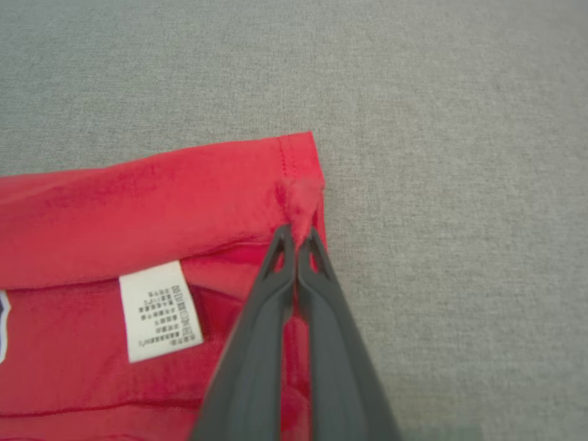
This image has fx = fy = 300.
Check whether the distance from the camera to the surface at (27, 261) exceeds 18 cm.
no
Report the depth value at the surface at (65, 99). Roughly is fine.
18 cm
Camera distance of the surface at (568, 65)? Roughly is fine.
19 cm
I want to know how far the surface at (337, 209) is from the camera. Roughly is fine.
15 cm
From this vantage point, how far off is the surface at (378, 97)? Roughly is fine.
18 cm
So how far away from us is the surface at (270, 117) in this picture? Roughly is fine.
17 cm
